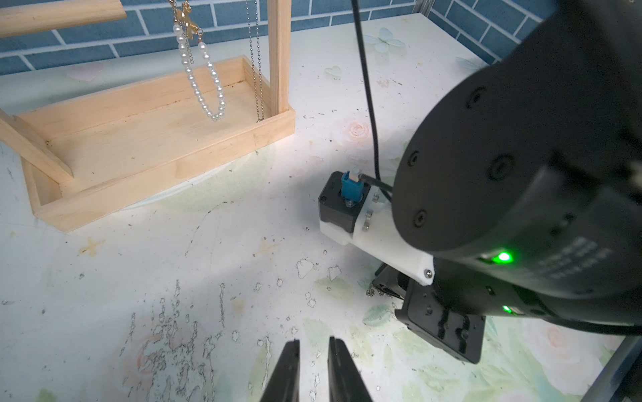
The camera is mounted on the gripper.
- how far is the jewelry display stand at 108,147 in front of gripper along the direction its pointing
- 0.239 metres
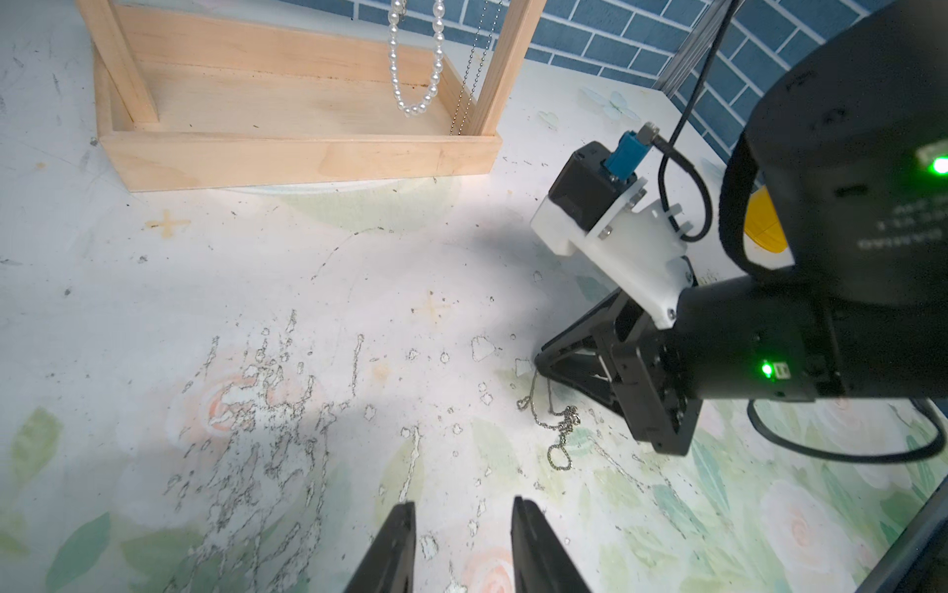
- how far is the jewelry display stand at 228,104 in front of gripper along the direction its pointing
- 0.269 metres
